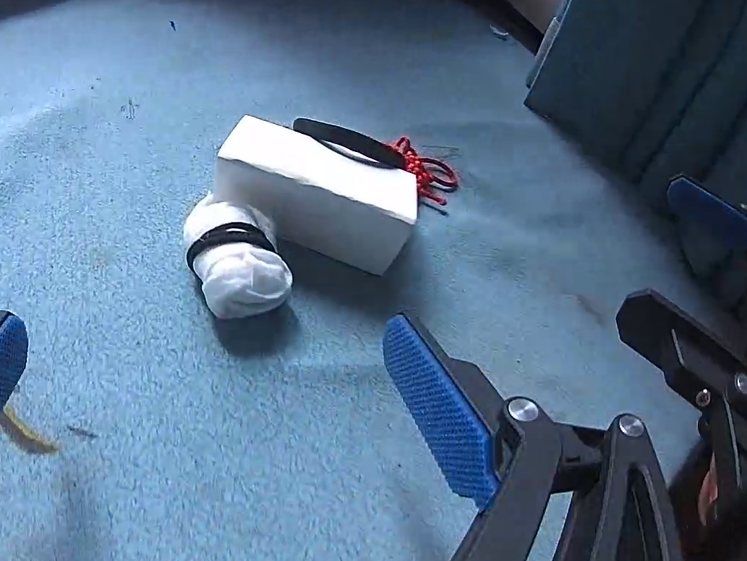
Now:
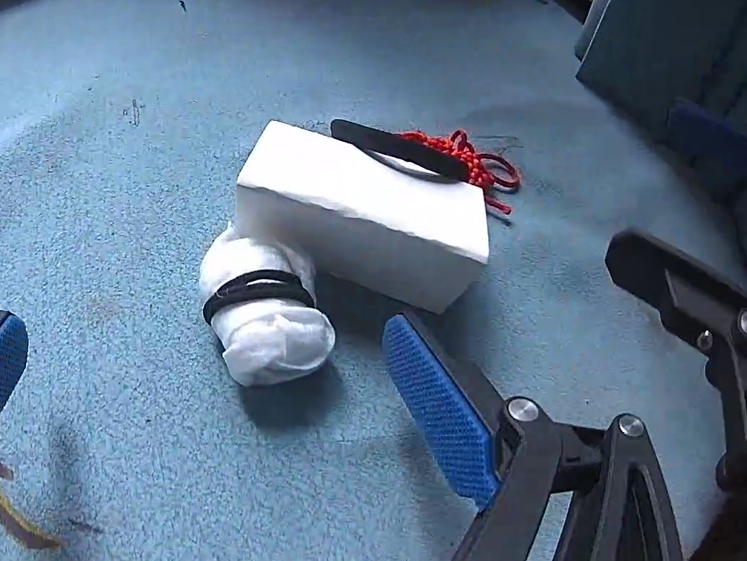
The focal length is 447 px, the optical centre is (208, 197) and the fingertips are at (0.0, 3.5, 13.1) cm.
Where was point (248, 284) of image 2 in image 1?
[224, 231]
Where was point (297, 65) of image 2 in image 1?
[271, 80]
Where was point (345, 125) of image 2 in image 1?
[306, 122]
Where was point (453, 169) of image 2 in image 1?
[392, 159]
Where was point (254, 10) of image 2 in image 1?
[236, 32]
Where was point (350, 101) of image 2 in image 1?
[312, 107]
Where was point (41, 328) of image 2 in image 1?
[50, 270]
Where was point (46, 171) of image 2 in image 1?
[55, 150]
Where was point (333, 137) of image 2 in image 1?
[295, 130]
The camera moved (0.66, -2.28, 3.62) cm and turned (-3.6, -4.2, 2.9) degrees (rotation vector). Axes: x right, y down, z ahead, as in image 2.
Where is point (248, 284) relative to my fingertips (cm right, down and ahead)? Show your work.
In image 1: (224, 231)
Lens distortion: small
With the camera's turn undone = (224, 231) rotated by (3.6, 4.2, -2.9) degrees = (258, 201)
Parallax in y = 201 - 284 = -83 px
Pixels from centre = 201 - 197 = 4 px
Depth = (focal length * move down - pixels from centre * move ahead) / parallax = (447 * (-2.28) - 4 * 3.62) / (-83) = (-1019.16 - 14.48) / (-83) = -1033.64 / (-83) = 12.5 cm
Right of the camera = (x - centre x) * depth / focal length = (248 - 208) * 12.5 / 447 = 1.1 cm
Down from the camera = (y - centre y) * depth / focal length = (284 - 197) * 12.5 / 447 = 2.4 cm
From the fingertips = (right, down, depth) - fingertips = (1.1, 2.4, 12.5) - (0.0, 3.5, 13.1) = (1.1, -1.1, -0.6) cm
Would the fingertips close on that exact spot? maybe
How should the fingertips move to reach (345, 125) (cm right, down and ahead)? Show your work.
In image 1: (306, 122)
Lens distortion: small
With the camera's turn undone = (306, 122) rotated by (3.6, 4.2, -2.9) degrees = (338, 85)
Parallax in y = 85 - 125 = -40 px
Pixels from centre = 85 - 197 = -112 px
Depth = (focal length * move down - pixels from centre * move ahead) / parallax = (447 * (-2.28) - (-112) * 3.62) / (-40) = (-1019.16 - (-405.44)) / (-40) = -613.72 / (-40) = 15.3 cm
Right of the camera ~ 4.9 cm
Down from the camera ~ -2.6 cm
From the fingertips = (right, down, depth) - fingertips = (4.9, -2.6, 15.3) - (0.0, 3.5, 13.1) = (4.9, -6.1, 2.2) cm
Would the fingertips close on that exact spot? no
